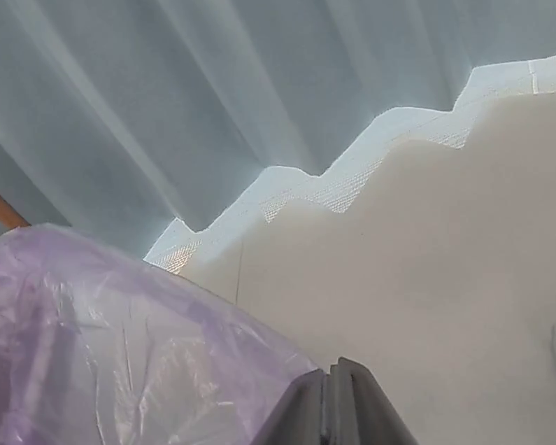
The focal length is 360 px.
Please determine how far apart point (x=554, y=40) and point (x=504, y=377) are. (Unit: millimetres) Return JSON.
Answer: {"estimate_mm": 469}
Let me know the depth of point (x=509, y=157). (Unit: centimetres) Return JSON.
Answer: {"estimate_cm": 38}
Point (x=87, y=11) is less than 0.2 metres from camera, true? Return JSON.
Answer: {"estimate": false}
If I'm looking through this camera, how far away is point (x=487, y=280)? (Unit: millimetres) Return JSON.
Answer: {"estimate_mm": 291}
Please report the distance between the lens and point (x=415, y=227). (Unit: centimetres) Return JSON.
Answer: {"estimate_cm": 39}
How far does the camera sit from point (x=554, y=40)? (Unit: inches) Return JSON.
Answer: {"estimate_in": 15}
